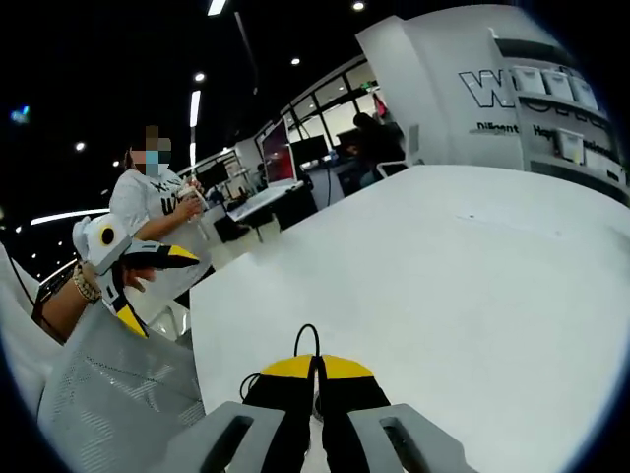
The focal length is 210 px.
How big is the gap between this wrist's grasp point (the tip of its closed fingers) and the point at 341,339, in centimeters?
11.9

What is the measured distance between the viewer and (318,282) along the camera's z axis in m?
0.351

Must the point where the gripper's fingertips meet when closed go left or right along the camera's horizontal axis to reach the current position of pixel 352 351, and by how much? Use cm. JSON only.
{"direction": "right", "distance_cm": 3.6}

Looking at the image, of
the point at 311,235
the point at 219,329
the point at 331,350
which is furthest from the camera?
the point at 311,235

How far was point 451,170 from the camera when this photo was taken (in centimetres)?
68.5

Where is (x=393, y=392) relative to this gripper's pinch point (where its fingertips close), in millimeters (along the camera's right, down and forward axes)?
(67, 72, 27)

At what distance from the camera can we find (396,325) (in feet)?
0.728

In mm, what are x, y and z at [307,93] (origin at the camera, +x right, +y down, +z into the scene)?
(-175, -2798, 2945)

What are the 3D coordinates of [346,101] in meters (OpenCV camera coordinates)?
(0.438, -2.267, 2.585)

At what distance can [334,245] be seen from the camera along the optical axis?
1.471 feet

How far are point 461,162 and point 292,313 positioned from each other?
1.811 m

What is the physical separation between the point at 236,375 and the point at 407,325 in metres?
0.223

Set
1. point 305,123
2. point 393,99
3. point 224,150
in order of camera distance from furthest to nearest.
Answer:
point 224,150 > point 305,123 > point 393,99

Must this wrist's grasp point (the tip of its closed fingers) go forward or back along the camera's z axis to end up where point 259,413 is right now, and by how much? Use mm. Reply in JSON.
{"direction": "back", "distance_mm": 77}

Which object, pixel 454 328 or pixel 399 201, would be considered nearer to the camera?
pixel 454 328

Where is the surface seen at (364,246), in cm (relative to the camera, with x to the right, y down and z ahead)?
(9.3, -0.6, 40.2)

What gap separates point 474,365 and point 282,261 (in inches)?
16.19

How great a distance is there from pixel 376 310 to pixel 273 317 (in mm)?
156

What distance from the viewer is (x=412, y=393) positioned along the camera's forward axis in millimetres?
144

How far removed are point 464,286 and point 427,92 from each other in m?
1.885

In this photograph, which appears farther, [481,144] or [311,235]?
[481,144]

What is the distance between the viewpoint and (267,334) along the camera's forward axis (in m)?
0.277

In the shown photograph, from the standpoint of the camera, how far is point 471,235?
30.9 centimetres

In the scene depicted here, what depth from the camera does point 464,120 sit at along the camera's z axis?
44.34 inches

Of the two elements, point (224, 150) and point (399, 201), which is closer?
point (399, 201)

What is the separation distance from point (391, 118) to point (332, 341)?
85.64 inches

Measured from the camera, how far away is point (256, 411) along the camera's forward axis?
49 millimetres
